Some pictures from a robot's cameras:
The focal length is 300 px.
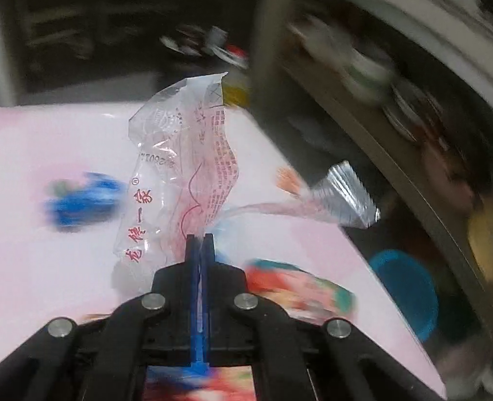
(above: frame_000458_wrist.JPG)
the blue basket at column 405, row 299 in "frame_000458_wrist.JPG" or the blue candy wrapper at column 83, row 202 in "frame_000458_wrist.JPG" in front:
blue candy wrapper
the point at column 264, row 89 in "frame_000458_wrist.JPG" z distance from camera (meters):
1.09
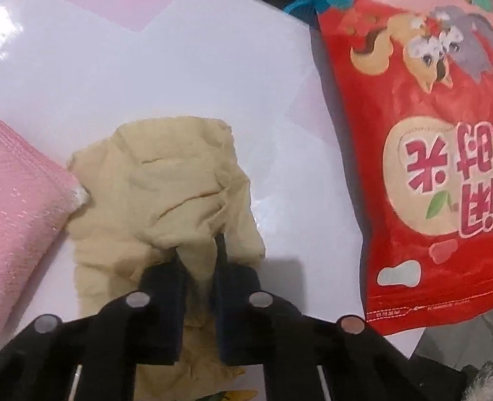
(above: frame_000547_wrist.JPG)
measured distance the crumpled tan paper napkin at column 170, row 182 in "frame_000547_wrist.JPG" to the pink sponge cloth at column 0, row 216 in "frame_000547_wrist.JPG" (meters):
0.08
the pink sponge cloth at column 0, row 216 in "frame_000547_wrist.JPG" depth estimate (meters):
0.10
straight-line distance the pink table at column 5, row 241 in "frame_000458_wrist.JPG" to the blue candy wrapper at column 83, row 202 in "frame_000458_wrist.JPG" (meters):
0.10
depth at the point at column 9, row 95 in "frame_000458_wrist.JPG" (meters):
0.81
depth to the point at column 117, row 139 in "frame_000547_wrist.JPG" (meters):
0.13
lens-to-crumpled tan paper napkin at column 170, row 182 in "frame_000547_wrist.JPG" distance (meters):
0.12
